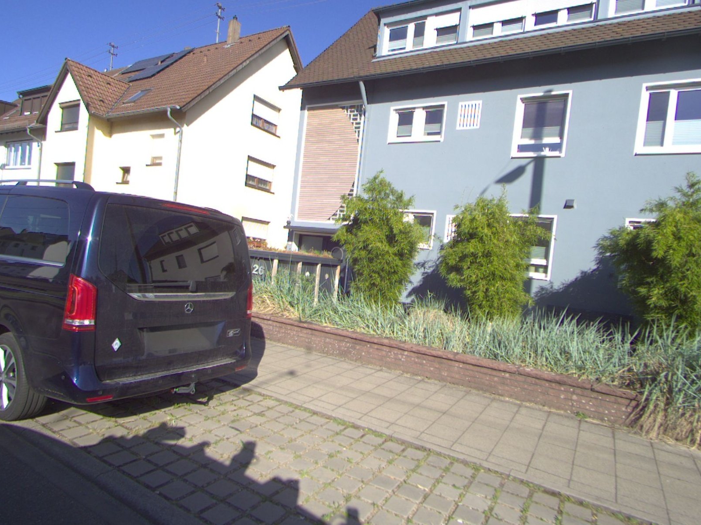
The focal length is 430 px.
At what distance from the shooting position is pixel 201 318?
3.76 metres

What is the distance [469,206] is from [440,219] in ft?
6.04

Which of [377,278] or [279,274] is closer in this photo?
[279,274]

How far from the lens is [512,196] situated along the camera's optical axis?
10.9 meters

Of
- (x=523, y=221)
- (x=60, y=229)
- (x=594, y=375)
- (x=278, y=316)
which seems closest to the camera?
(x=60, y=229)

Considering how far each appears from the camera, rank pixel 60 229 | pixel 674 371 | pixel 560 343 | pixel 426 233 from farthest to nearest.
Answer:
pixel 426 233 > pixel 560 343 > pixel 674 371 > pixel 60 229

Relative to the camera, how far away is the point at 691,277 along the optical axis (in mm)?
7134

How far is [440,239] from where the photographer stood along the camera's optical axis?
1101 centimetres

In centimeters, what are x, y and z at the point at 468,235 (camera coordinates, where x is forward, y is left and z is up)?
(888, -240, 54)

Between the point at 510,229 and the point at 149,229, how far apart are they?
7588 millimetres

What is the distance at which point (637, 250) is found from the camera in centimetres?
792

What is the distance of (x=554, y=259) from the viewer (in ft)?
34.0

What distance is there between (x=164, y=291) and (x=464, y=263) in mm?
6798

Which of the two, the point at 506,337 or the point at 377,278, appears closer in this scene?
the point at 506,337

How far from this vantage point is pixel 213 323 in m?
3.89

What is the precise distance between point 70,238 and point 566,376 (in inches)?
207

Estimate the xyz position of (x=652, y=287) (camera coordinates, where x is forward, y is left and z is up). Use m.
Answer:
(7.63, -5.27, -0.43)

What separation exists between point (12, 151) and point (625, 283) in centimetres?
3123

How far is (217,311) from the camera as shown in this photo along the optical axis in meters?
3.88

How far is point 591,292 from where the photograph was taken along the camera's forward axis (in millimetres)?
9962

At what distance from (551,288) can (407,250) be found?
3621 millimetres

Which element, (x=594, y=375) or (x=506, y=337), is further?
(x=506, y=337)

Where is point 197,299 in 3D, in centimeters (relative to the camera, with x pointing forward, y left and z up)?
(365, 130, -31)
